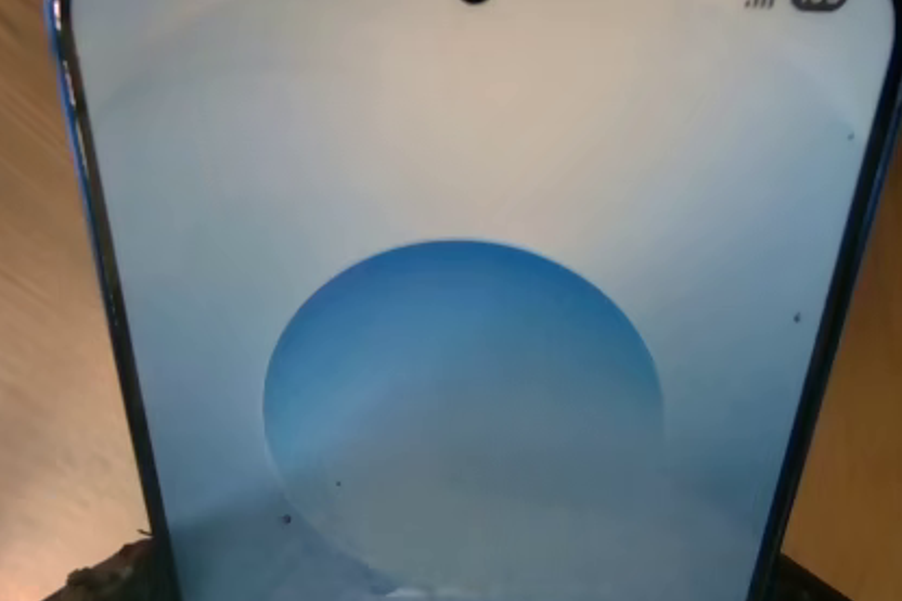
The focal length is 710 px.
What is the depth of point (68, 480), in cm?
25.5
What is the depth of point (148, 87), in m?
0.064
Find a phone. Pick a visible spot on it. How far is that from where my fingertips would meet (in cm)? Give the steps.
Where the fingertips would meet: pixel (467, 584), depth ≈ 9.5 cm
Phone: pixel (480, 170), depth ≈ 6.6 cm
Forward = object depth − fingertip depth = 6.6 − 9.5 = -2.9 cm
Right of the fingertips ≈ 0.1 cm
Down from the fingertips ≈ -4.9 cm
Straight-line distance = √(forward² + right² + down²) = √((-2.9)² + 0.1² + (-4.9)²) = 5.7 cm
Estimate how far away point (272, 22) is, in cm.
6.2
